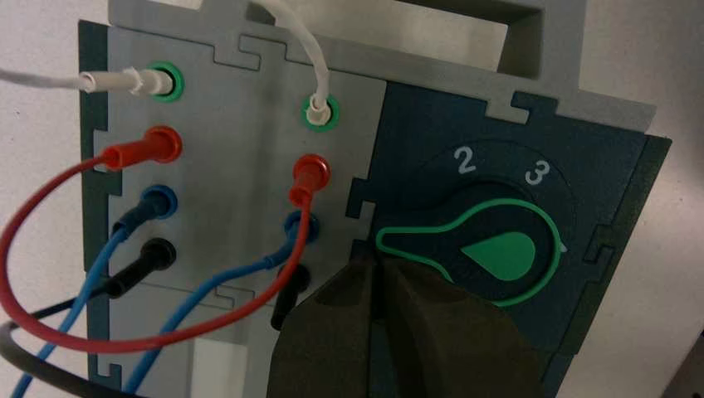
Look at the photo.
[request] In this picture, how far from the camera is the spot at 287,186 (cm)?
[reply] About 13.8 cm from the camera.
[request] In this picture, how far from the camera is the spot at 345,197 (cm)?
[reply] About 13.9 cm from the camera.
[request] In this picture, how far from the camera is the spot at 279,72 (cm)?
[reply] About 12.6 cm from the camera.
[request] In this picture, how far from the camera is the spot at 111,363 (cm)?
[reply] About 16.3 cm from the camera.
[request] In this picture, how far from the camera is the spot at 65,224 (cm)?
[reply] About 23.6 cm from the camera.
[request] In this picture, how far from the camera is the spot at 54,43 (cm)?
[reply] About 20.2 cm from the camera.
